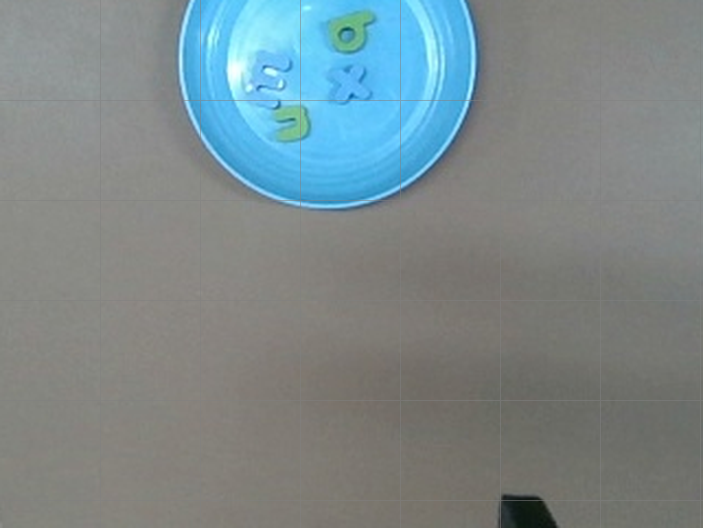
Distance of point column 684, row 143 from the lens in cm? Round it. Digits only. 61
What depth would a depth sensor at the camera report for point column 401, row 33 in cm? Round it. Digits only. 58
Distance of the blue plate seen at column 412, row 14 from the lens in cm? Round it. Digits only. 58
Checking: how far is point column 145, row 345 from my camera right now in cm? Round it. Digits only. 60
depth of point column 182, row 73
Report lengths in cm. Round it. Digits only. 55
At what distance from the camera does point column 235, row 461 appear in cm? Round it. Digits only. 62
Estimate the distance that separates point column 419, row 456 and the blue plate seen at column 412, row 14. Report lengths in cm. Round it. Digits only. 32
